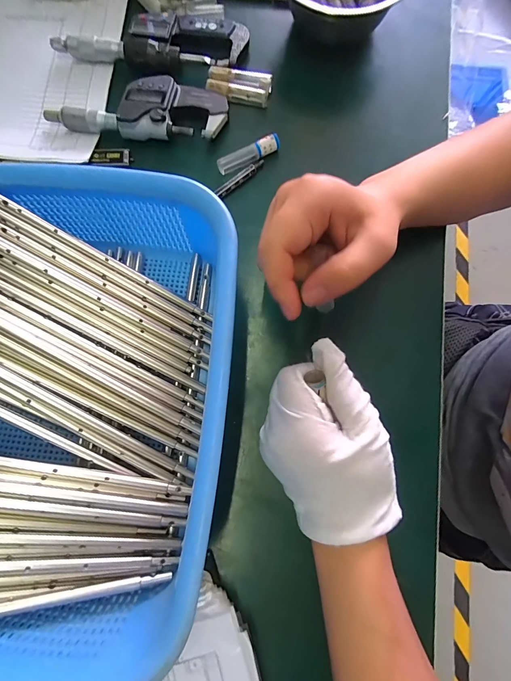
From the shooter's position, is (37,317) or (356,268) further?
(37,317)

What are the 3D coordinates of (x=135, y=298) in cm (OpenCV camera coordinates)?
(-8.8, -3.1, 23.1)

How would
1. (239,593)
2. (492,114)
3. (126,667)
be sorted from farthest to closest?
(492,114) > (239,593) > (126,667)

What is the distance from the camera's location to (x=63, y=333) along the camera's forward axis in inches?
8.42

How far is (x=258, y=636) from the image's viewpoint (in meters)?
0.211

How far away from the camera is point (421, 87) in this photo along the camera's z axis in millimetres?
302

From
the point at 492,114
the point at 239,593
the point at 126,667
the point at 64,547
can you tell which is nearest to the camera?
the point at 126,667

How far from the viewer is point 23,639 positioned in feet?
0.578

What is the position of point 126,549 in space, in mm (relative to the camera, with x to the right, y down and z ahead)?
(-84, 136, 206)

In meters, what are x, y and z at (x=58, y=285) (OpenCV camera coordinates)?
(-0.134, -0.037, 0.215)

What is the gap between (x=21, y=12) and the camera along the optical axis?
31.1cm

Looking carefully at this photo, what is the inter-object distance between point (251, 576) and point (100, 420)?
0.151 metres

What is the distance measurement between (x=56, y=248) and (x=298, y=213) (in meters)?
0.167

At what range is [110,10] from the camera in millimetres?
314

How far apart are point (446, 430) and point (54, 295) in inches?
14.24

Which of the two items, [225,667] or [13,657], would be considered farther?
[225,667]

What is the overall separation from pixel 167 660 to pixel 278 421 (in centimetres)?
12.5

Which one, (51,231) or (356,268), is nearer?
(356,268)

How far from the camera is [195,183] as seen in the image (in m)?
0.202

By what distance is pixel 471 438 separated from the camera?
11.20 inches

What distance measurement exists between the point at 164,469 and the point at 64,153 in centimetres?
28.3

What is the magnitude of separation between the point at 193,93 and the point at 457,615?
122.3 cm

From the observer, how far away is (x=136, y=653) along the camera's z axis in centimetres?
17.0
